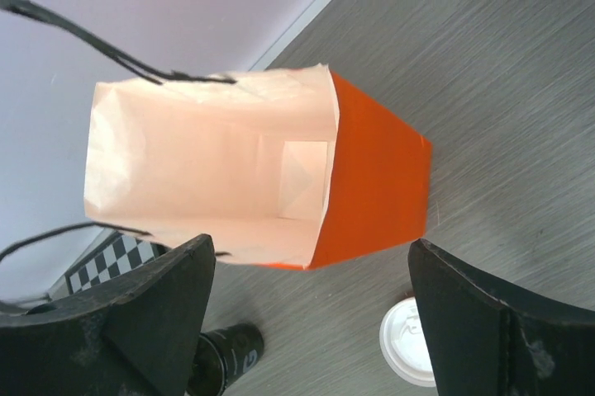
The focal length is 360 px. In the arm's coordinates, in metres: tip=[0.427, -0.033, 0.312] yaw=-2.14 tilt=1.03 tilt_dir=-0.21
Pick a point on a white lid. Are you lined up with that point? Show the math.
White lid: at (403, 346)
Going straight down, the gripper lands at: (446, 232)
Offset right in the picture ≈ -0.042 m
Offset up in the picture ≈ -0.125 m
Picture right, in the arm's axes = (cos(yaw), sin(yaw)) = (cos(-2.14), sin(-2.14)) = (-0.539, -0.842)
Picture up, in the arm's axes = (-sin(yaw), cos(yaw)) = (0.842, -0.539)
Move = offset right * picture right + offset up * picture up = -0.042 * (-0.539, -0.842) + (-0.125) * (0.842, -0.539) = (-0.083, 0.103) m
New position = tip + move = (0.427, -0.033) + (-0.083, 0.103) = (0.344, 0.070) m
Length of the move = sqrt((-0.083)^2 + 0.103^2) = 0.132 m
Lined up (within 0.02 m)? 0.132 >= 0.02, so no
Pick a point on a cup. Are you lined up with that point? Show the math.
Cup: at (230, 346)
Going straight down, the gripper lands at: (446, 232)
Offset right in the picture ≈ -0.263 m
Offset up in the picture ≈ -0.153 m
Picture right, in the arm's axes = (cos(yaw), sin(yaw)) = (cos(-2.14), sin(-2.14)) = (-0.539, -0.842)
Picture up, in the arm's axes = (-sin(yaw), cos(yaw)) = (0.842, -0.539)
Move = offset right * picture right + offset up * picture up = -0.263 * (-0.539, -0.842) + (-0.153) * (0.842, -0.539) = (0.013, 0.304) m
New position = tip + move = (0.427, -0.033) + (0.013, 0.304) = (0.440, 0.271) m
Length of the move = sqrt(0.013^2 + 0.304^2) = 0.304 m
Lined up (within 0.02 m)? 0.304 >= 0.02, so no
